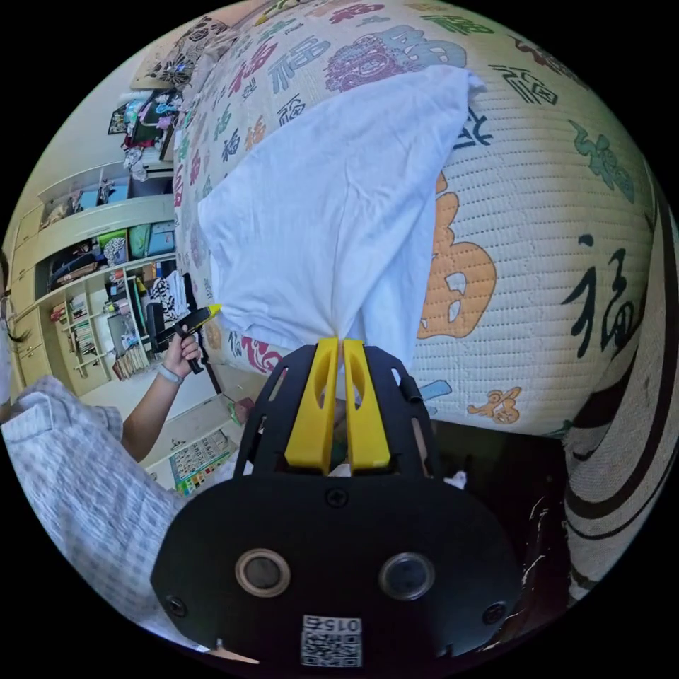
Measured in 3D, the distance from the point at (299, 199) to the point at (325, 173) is 4.8 centimetres.
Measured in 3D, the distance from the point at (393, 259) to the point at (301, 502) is 19.0 centimetres.
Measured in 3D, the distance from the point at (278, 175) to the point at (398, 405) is 32.0 centimetres.
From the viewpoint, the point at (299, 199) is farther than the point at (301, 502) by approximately 16.8 centimetres.
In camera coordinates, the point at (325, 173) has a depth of 18.0 centimetres.
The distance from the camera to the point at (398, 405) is 7.7 centimetres.
